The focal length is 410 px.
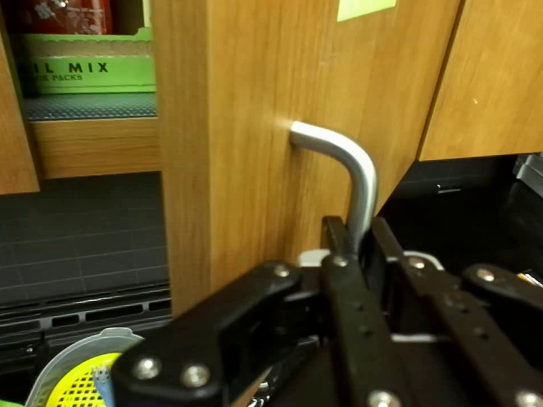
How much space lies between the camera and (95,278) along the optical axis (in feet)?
2.596

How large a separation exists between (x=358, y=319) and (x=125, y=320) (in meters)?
0.775

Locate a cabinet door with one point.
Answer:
[259,186]

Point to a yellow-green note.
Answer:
[367,6]

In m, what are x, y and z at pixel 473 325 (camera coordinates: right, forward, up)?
(0.045, 0.091, -0.027)

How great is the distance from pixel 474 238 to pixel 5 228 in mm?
807

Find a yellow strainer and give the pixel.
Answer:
(70, 384)

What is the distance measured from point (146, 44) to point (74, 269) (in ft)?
1.670

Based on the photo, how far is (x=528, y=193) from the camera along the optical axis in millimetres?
919

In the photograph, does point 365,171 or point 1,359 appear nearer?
point 365,171

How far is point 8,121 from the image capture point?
1.076ft

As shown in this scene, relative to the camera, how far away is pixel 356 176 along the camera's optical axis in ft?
0.463

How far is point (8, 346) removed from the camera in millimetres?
721

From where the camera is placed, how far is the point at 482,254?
710mm

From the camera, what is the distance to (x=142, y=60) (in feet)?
1.356

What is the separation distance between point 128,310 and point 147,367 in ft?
2.546

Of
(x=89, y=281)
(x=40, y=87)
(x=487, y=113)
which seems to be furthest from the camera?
(x=89, y=281)

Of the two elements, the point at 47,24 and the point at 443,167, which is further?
the point at 443,167

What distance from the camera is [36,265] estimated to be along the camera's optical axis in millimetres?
736

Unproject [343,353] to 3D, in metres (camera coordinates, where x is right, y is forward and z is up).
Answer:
(0.014, 0.082, -0.030)

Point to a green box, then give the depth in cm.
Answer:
[90, 73], 40.6 cm
